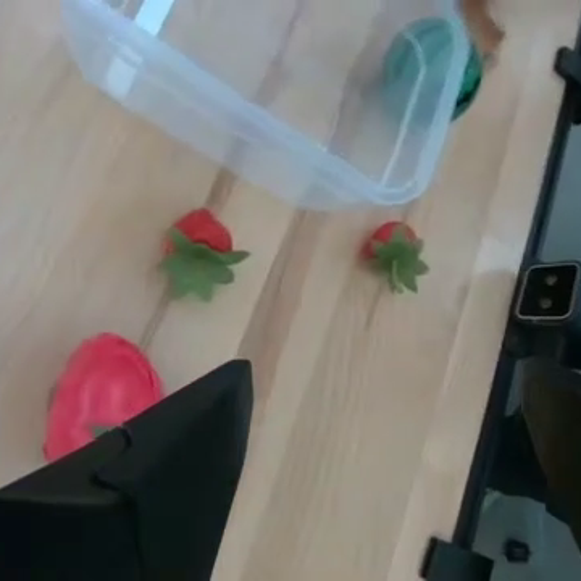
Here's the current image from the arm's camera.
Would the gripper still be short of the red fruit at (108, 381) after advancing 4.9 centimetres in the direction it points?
Yes
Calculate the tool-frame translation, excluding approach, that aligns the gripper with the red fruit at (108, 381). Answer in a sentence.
The gripper should go 11.1 centimetres to the left and 5.4 centimetres down.
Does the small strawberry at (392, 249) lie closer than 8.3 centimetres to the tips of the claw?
No
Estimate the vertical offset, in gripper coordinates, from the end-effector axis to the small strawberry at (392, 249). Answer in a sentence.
It's 2.3 centimetres down.
